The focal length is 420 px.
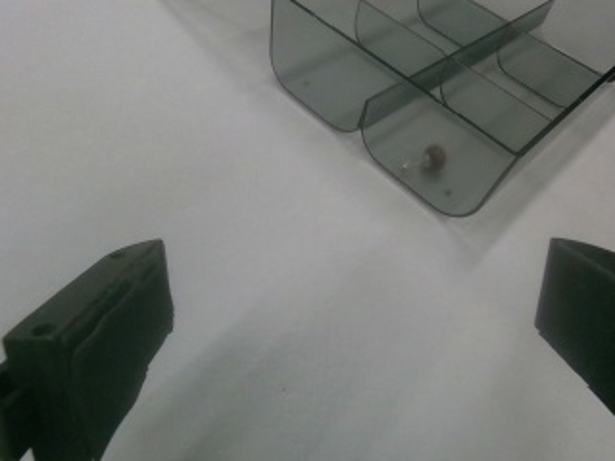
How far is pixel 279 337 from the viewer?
0.447ft

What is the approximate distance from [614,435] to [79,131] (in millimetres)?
226

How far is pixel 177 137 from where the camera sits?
0.590 feet

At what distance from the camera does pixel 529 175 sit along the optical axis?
0.645 feet

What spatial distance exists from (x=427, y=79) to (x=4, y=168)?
0.602 feet

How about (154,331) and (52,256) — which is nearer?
(154,331)

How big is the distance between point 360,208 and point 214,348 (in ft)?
0.261

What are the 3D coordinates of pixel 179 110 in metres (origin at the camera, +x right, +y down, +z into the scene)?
(-0.058, -0.054, 0.189)

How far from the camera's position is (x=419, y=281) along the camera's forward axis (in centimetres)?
15.5

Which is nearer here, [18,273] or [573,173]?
[18,273]

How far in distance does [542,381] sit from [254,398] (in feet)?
0.317

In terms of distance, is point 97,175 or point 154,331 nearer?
point 154,331

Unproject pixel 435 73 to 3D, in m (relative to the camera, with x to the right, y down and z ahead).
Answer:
(0.061, -0.075, 0.199)

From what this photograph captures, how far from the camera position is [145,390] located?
0.398 ft

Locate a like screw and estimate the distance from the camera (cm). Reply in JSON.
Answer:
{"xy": [433, 156], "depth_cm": 16.0}

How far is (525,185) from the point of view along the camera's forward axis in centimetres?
19.3

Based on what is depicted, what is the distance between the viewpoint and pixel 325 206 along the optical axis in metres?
0.169

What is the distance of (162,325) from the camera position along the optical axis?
0.283 feet
